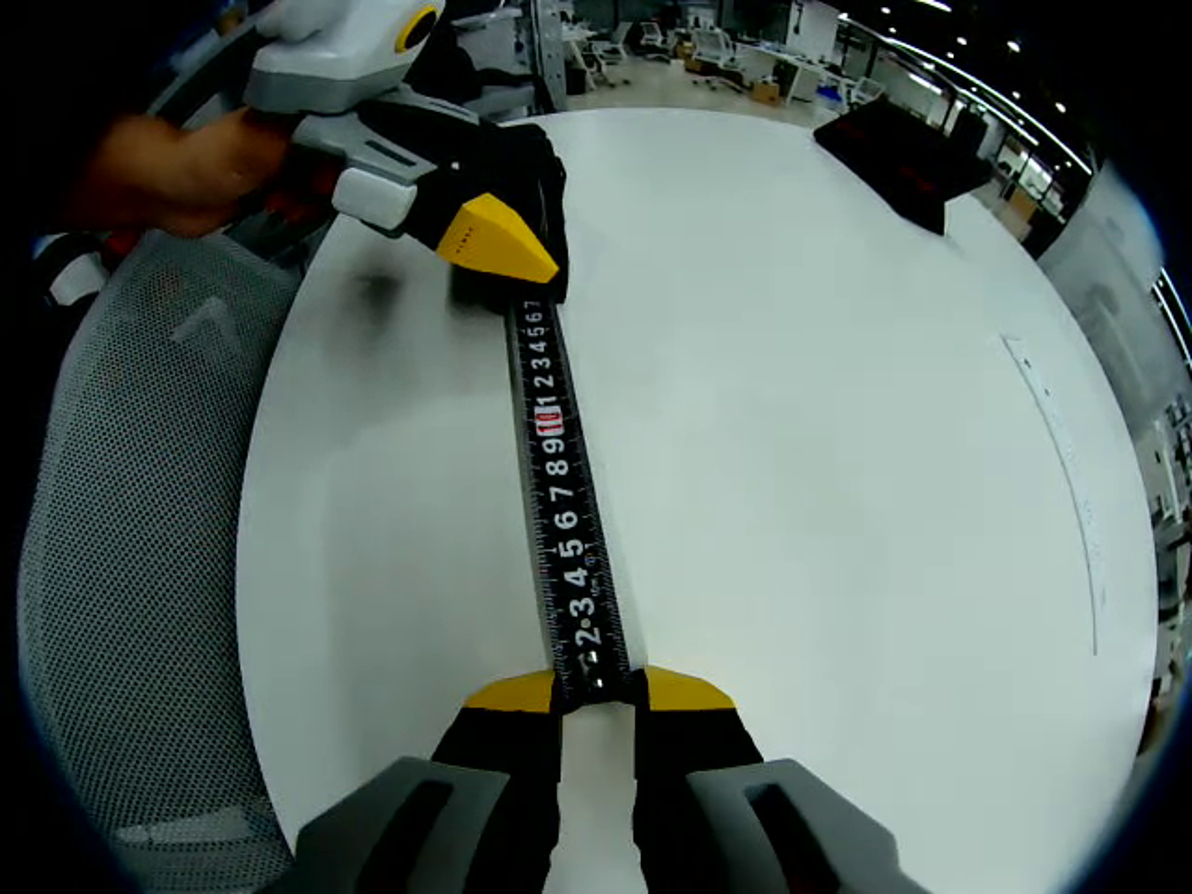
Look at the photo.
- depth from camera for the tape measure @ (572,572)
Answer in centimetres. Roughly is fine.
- 12 cm.
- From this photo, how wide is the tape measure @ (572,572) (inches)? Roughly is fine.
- Best guess: 1 in.
